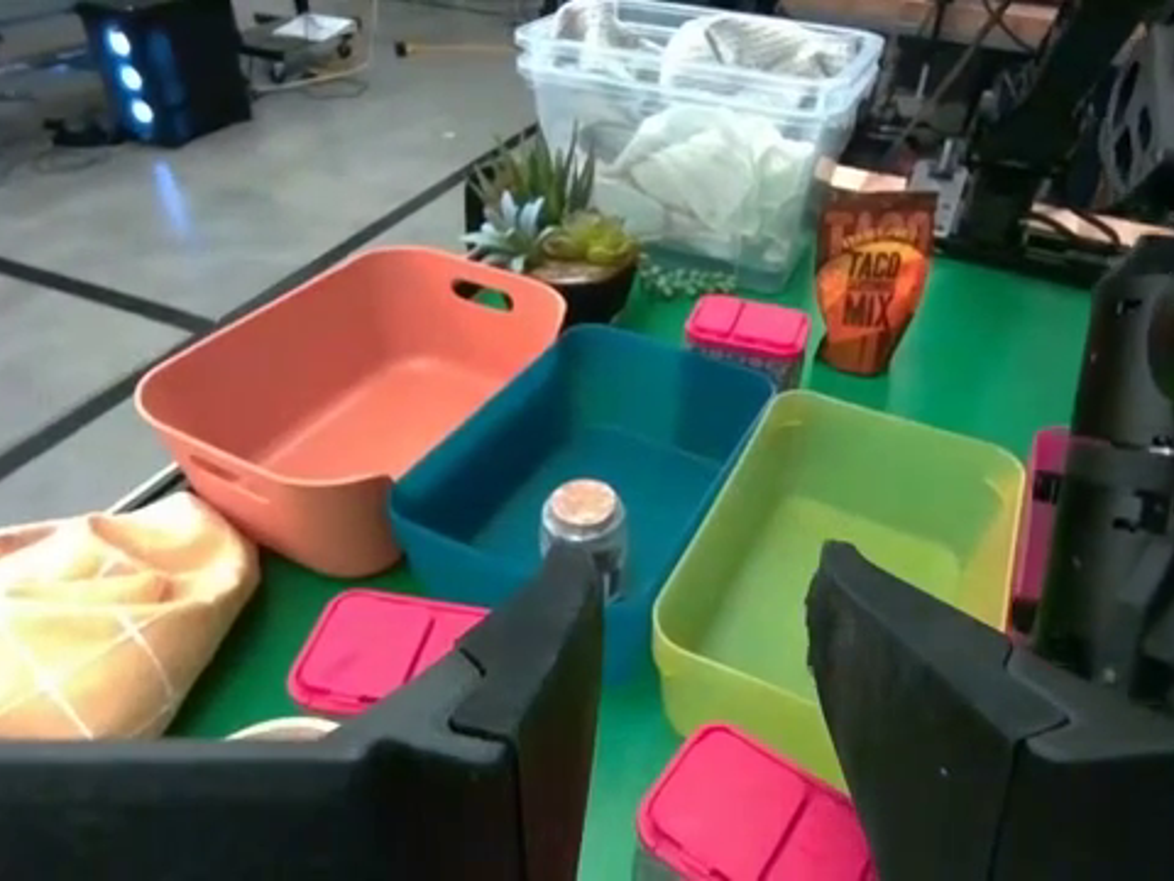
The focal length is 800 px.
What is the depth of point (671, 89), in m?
0.61
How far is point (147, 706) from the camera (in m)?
0.32
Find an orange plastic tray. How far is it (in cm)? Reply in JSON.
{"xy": [304, 405], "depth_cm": 48.5}
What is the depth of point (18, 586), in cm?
33.2
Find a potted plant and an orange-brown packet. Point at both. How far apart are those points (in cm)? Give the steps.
Potted plant: at (575, 253), depth ≈ 53.9 cm
Orange-brown packet: at (879, 223), depth ≈ 51.8 cm
Gap across the image ≈ 20.1 cm
Depth gap = 53.9 − 51.8 = 2.1 cm
Distance = √(gap across the image² + depth gap²) = √(20.1² + 2.1²) = 20.2 cm
